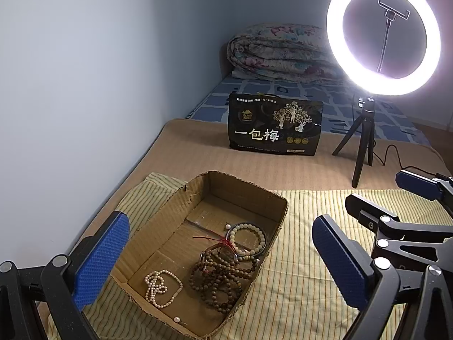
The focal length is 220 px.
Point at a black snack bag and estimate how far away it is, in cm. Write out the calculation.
Pixel: (275, 127)
Edges: (227, 119), (321, 128)
Span in the image = √((321 − 227)² + (128 − 119)²) = 94 px
True span ≈ 23.5 cm
Distance = focal length × true span / span in the image = 220 × 23.5 / 94 = 55.0 cm
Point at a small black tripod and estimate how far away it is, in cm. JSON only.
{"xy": [360, 148], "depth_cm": 42.8}
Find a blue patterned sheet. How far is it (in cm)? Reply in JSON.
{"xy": [344, 104], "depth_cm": 87.2}
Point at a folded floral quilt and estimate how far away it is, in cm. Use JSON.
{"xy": [276, 56], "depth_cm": 108.2}
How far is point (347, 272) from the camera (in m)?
0.069
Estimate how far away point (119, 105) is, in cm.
46.6
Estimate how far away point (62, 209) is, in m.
0.325
